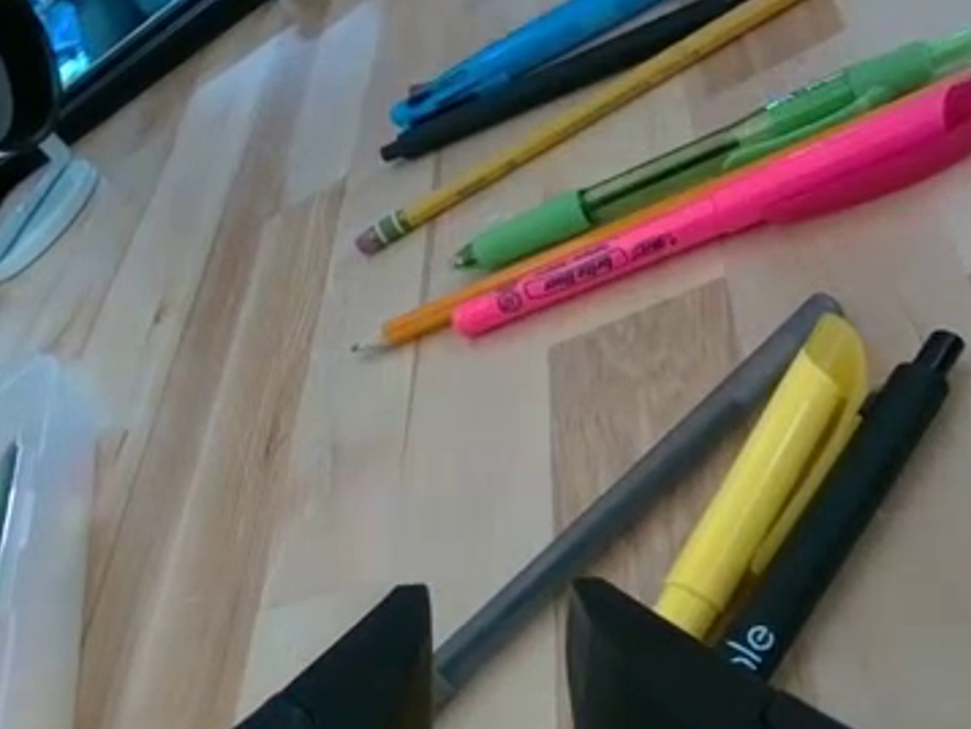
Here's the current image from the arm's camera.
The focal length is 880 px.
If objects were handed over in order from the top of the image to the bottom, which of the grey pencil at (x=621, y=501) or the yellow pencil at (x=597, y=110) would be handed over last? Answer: The grey pencil
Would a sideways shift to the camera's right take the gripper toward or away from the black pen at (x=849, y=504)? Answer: Toward
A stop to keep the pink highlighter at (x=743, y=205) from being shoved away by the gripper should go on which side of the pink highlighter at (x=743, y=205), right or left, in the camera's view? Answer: Right
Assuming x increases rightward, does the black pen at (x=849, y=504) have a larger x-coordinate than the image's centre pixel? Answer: Yes
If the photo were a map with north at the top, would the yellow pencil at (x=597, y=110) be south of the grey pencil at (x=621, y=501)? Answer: No
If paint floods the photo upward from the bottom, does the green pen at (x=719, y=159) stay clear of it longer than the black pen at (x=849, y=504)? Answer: Yes
